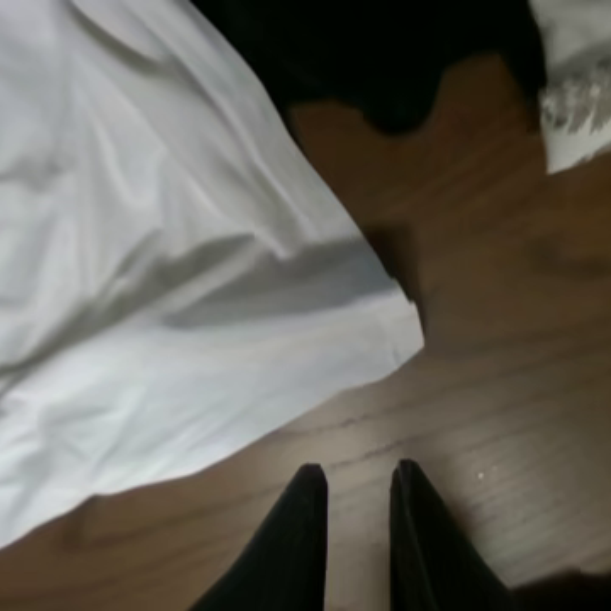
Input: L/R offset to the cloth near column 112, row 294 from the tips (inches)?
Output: left 5.0 in
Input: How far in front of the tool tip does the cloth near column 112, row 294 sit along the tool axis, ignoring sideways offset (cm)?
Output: about 18.5 cm
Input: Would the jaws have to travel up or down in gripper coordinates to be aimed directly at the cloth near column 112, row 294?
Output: down
